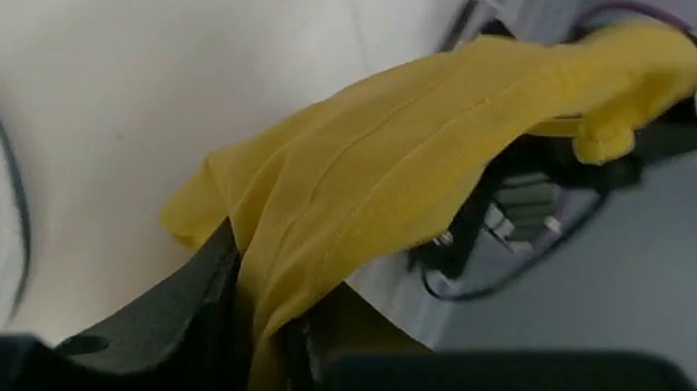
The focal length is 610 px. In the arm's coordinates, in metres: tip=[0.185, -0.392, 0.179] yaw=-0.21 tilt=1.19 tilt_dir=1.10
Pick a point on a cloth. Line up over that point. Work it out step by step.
Cloth: at (355, 180)
Spot straight below the gripper: (264, 230)
Gap right in the image ≈ -0.012 m (measured parallel to the ground, though from here the point appears right of the landing spot)
Gap up in the image ≈ 0.003 m
Image right, in the arm's axes = (cos(yaw), sin(yaw)) = (cos(-0.21), sin(-0.21)) = (0.978, -0.208)
Image up, in the arm's axes = (-sin(yaw), cos(yaw)) = (0.208, 0.978)
Move = gap right × image right + gap up × image up = -0.012 × (0.978, -0.208) + 0.003 × (0.208, 0.978) = (-0.011, 0.005) m
Goal = tip + move = (0.185, -0.392) + (-0.011, 0.005) = (0.174, -0.387) m
Distance to move = √((-0.011)² + 0.005²) = 0.012 m
Lined up already (within 0.02 m)? 0.012 < 0.02, so yes
